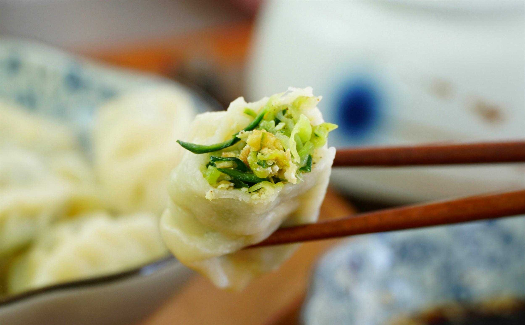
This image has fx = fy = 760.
Compared with the green vegetable filling @ [265, 149], pixel [416, 152] is farther from the lens by 50 mm.
The z-distance from the camera to the food on chopsticks @ [247, 185] is 151 mm.
The image puts pixel [321, 143] at a depth of 156 mm.
The z-distance from the camera to pixel [378, 159] is 195 mm.
The distance from the camera to pixel [194, 190] is 158 mm.
